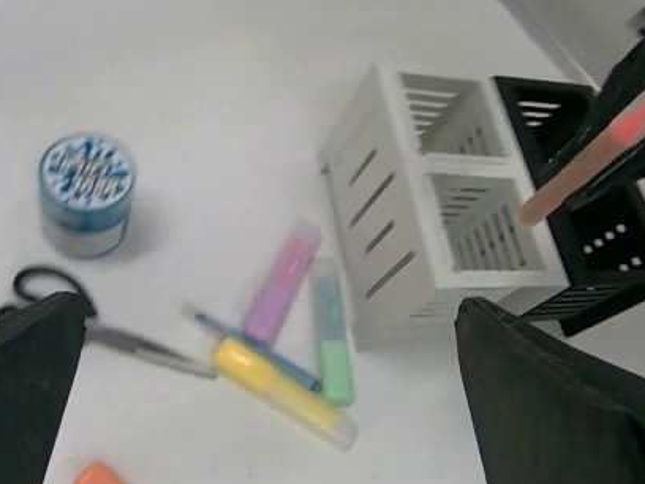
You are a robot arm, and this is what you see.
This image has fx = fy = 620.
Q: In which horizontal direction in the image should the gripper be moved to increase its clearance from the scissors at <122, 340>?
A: right
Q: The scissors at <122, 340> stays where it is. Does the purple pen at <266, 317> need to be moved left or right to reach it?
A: left
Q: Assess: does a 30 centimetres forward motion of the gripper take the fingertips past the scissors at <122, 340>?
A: yes
